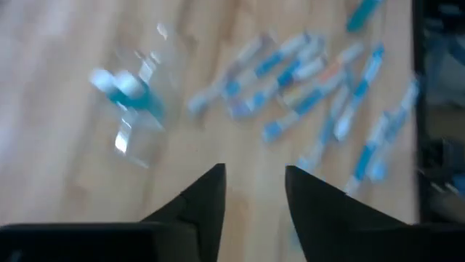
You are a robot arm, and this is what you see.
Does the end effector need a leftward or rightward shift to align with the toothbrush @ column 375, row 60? That's right.
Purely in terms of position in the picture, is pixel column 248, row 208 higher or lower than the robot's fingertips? Pixel column 248, row 208 is lower in the picture.
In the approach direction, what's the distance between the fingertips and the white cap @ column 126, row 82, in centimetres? Close to 19.7 cm.
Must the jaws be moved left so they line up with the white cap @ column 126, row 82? Yes.
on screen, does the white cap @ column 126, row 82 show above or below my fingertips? The white cap @ column 126, row 82 appears above the fingertips in the camera image.
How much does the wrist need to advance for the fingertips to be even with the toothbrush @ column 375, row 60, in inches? I'd say 11.9 in.
